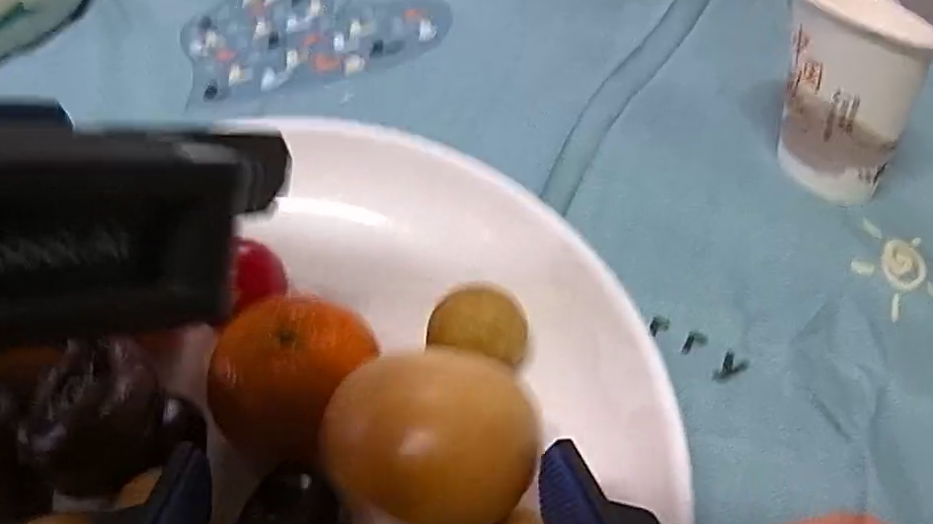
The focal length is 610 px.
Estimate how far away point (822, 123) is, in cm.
19.0
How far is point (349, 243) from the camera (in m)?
0.203
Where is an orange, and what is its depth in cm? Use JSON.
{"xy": [288, 373], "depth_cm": 14.0}
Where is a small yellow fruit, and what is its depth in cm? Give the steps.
Position in the image: (476, 324)
Endpoints: (433, 308), (530, 334)
Apparent size = √((530 - 433)² + (334 - 308)²) = 100 px
Physical size ≈ 2.7 cm
Depth = focal length · physical size / apparent size = 610 · 2.7 / 100 = 16.5 cm
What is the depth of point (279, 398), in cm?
13.9
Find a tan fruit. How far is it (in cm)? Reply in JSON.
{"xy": [430, 437], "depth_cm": 11.4}
